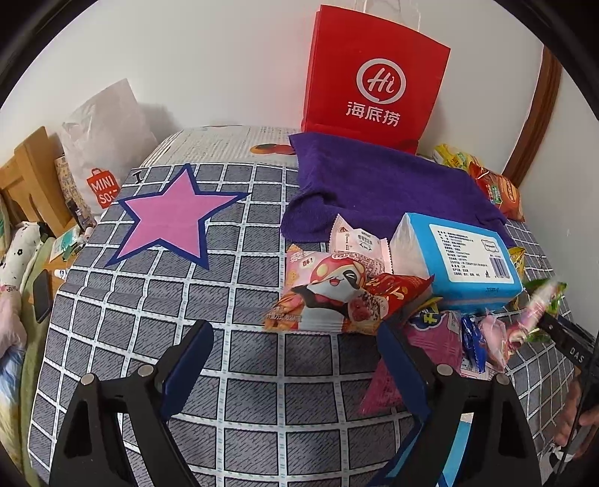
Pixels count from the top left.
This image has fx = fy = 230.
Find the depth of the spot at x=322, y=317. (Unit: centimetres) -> About 13.7 centimetres.
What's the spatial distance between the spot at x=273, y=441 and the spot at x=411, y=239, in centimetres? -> approx 19.8 centimetres
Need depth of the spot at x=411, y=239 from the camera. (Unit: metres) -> About 0.190 metres.
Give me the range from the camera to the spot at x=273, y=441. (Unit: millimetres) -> Close to 120 millimetres.
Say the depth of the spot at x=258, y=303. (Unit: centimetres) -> 18.9 centimetres, roughly.
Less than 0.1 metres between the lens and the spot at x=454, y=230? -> No
